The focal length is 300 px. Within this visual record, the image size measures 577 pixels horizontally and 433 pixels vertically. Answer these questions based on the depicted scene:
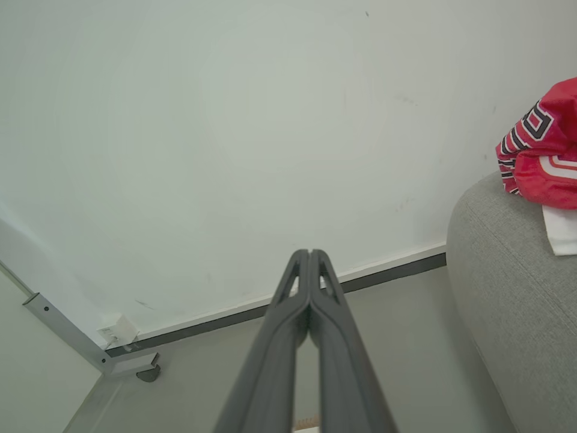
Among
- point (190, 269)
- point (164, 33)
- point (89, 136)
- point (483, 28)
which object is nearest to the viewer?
point (483, 28)

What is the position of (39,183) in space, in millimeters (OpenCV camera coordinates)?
(-630, -84, 787)

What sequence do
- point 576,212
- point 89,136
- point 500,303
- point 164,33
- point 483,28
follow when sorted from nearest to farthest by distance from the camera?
1. point 576,212
2. point 500,303
3. point 483,28
4. point 164,33
5. point 89,136

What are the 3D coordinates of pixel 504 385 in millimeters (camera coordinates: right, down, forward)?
(249, 195, 298)

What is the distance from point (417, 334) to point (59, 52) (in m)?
0.950

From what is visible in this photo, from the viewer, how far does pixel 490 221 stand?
0.332 meters

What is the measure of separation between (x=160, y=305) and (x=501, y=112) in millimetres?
1034

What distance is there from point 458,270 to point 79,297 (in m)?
1.102

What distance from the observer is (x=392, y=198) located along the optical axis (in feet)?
2.212

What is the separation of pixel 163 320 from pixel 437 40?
1.048 metres

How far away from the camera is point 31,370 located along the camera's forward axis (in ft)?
2.375

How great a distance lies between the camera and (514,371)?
25.7 cm

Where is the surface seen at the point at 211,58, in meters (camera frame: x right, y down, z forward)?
(-0.146, -0.303, 0.597)

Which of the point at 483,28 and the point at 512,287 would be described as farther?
the point at 483,28

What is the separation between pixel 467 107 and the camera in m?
0.565

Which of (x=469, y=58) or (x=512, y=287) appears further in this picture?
(x=469, y=58)

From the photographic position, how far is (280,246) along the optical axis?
0.778 meters

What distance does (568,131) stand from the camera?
26.5 cm

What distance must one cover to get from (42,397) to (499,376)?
3.258ft

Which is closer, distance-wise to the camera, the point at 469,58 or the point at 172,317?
the point at 469,58

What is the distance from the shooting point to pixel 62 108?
687mm

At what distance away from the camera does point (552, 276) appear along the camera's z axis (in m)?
0.233

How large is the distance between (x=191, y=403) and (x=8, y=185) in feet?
2.429
